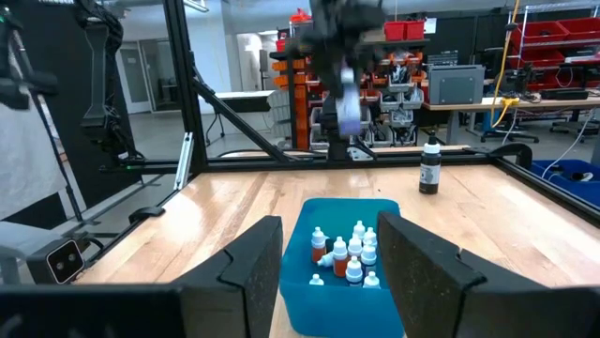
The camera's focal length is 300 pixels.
Prompt: If you measured straight from point (384, 84) to point (427, 77) with a ruler, what would you get? I need it in metres. No need to be exact. Answer in JSON.
Response: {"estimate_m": 0.4}

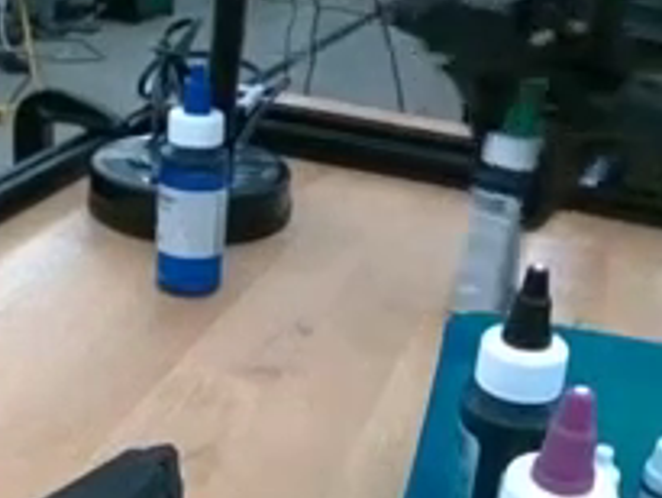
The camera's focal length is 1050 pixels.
Prompt: If you measured straight from point (201, 357) to point (573, 140) with a ruler, what would you get? I need it in metres. No need to be exact. Answer in JSON.
Response: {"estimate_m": 0.2}

